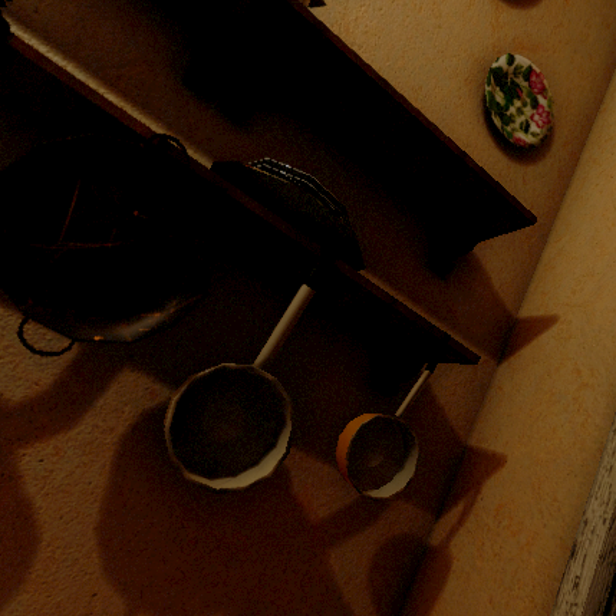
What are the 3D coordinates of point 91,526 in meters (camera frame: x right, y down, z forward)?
(-0.45, 0.46, 0.97)

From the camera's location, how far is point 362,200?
1.27 m

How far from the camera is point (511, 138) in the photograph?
1453 mm

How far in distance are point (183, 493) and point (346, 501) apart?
416mm

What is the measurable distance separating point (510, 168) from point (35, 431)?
149 centimetres

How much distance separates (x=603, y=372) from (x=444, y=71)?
39.0 inches

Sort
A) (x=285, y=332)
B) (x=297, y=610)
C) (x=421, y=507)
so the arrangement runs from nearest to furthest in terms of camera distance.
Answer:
(x=285, y=332)
(x=297, y=610)
(x=421, y=507)

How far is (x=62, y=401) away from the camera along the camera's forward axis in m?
0.98

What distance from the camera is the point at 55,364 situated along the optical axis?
0.98 meters

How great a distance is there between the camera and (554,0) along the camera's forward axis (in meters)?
1.63

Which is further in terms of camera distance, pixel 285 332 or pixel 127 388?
pixel 127 388

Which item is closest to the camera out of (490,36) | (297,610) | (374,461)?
(374,461)

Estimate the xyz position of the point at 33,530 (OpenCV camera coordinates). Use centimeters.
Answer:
(-54, 45, 93)

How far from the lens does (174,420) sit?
2.89ft

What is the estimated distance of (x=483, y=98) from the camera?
1.46 metres

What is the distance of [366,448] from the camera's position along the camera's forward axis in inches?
39.1

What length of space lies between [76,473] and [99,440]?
0.25 feet

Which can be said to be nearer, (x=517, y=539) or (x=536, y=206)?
(x=517, y=539)

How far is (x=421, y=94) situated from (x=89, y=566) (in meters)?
1.47

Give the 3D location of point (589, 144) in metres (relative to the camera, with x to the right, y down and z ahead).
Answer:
(1.01, -0.58, 1.60)

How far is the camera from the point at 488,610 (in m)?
0.97

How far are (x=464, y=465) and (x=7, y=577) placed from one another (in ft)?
3.62

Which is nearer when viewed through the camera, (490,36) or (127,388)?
(127,388)
